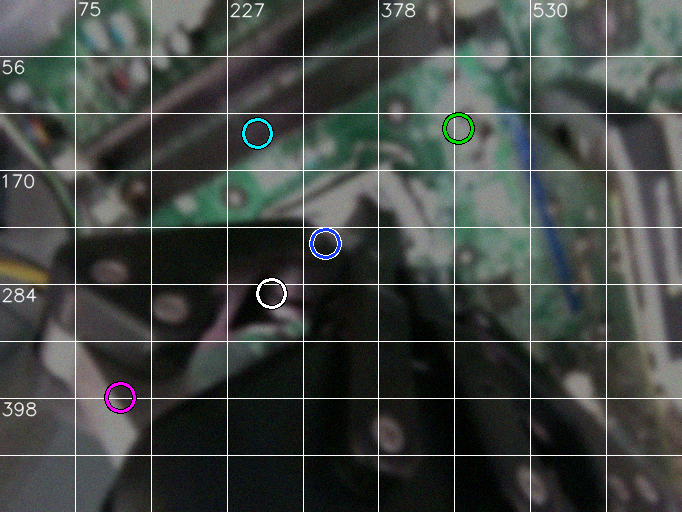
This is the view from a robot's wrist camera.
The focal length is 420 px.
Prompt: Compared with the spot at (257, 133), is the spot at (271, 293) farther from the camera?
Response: No.

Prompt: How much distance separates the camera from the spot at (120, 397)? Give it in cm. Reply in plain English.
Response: The camera is 6.6 cm from the spot at (120, 397).

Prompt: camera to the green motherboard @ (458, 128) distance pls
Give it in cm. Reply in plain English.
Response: Estimated at 16.1 cm.

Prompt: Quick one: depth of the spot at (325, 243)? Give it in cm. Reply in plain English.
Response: The spot at (325, 243) sits about 11.5 cm away.

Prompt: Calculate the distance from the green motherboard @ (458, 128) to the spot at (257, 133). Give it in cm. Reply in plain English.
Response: Somewhere around 7.7 cm.

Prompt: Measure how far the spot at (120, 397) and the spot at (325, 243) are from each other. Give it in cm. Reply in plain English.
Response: About 6.3 cm, straight-line.

